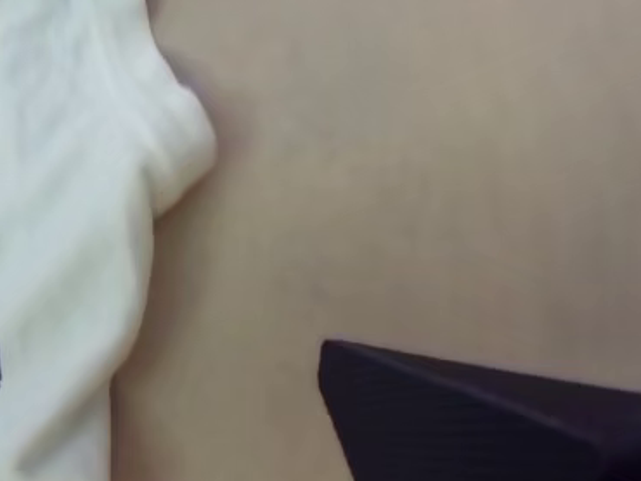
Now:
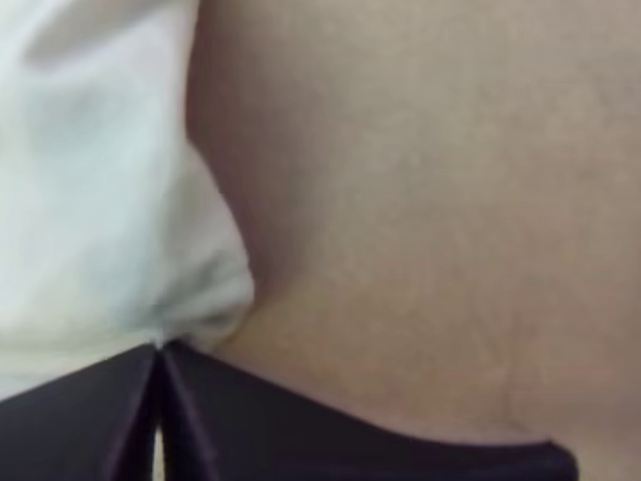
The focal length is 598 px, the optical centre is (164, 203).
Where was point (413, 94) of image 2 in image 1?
[237, 472]
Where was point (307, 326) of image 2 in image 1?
out of view
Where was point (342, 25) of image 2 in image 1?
[197, 426]
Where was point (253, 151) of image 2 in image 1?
out of view
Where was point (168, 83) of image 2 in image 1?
[83, 458]
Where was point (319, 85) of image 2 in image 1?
[178, 463]
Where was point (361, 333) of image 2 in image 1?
out of view
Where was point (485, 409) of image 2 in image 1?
out of view
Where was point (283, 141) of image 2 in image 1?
out of view
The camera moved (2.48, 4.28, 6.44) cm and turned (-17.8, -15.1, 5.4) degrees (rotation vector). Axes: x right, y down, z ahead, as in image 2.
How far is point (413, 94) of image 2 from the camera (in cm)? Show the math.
In image 1: (237, 472)
Lens distortion: too large to triangulate
Estimated depth ≈ 10.0 cm
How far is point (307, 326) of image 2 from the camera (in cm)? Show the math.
In image 1: out of view, so can't triangulate
Estimated depth ≈ 10.8 cm
